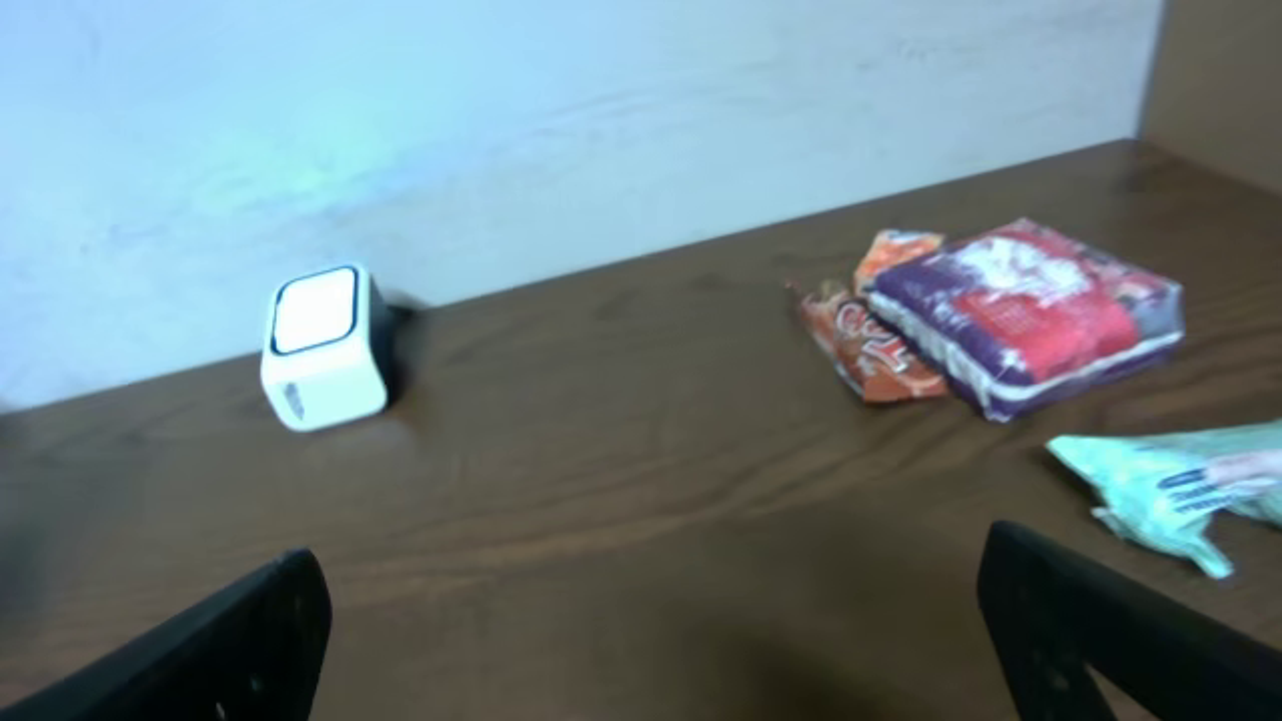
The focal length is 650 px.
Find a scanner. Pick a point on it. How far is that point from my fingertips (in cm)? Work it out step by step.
Where the fingertips would meet: pixel (633, 596), depth ≈ 9.5 cm
Scanner: pixel (321, 351), depth ≈ 49.7 cm
Ahead = object depth - fingertip depth = 49.7 - 9.5 = 40.2 cm
Right of the fingertips ≈ -24.0 cm
Down from the fingertips ≈ -4.0 cm
Distance = sqrt(ahead^2 + right^2 + down^2) = sqrt(40.2^2 + (-24.0)^2 + (-4.0)^2) = 47.0 cm
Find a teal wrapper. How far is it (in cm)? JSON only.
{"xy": [1182, 491], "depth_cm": 28.5}
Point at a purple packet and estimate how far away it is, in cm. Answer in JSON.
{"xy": [1042, 291], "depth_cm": 38.3}
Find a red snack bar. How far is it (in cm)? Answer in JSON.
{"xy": [870, 343], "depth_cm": 42.5}
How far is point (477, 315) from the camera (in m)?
0.634
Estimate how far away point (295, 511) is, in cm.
45.6
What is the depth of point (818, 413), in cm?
42.9
